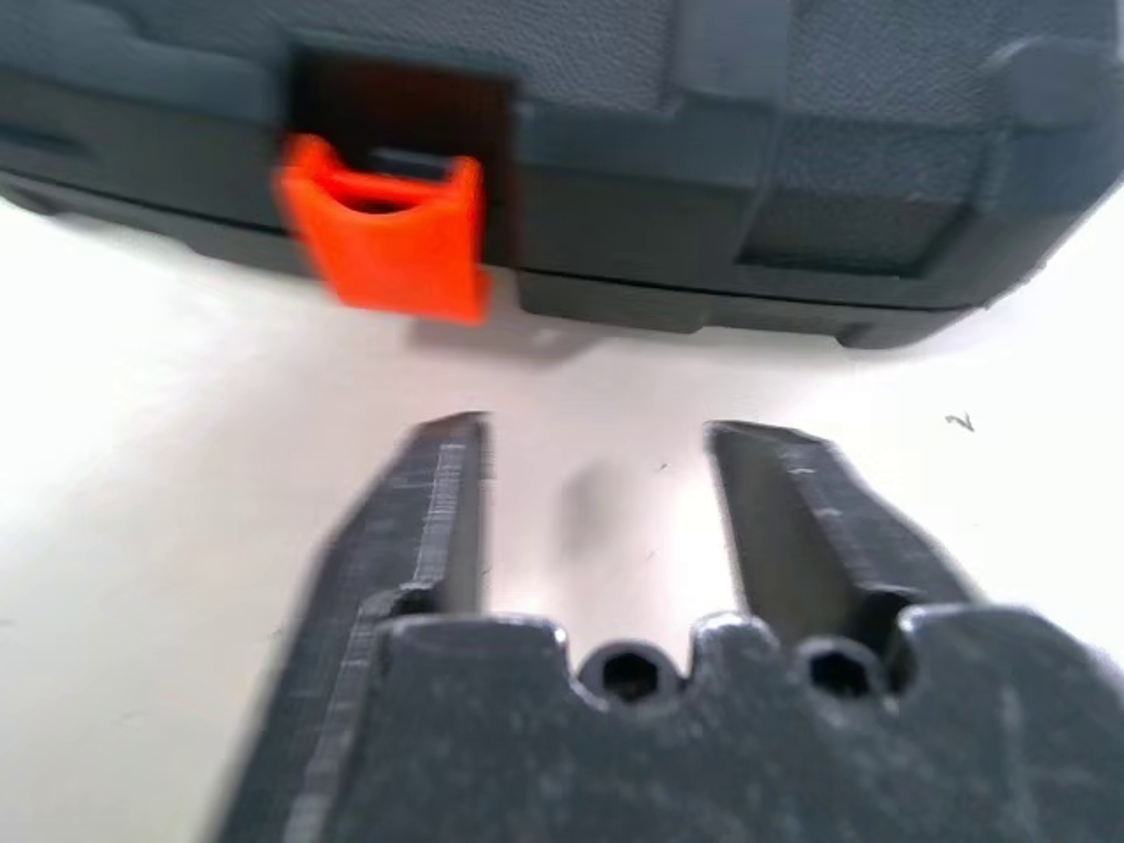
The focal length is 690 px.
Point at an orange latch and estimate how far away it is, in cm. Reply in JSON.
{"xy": [392, 244], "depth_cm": 10.7}
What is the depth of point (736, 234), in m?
0.109
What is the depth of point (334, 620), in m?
0.062
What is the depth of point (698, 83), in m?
0.095
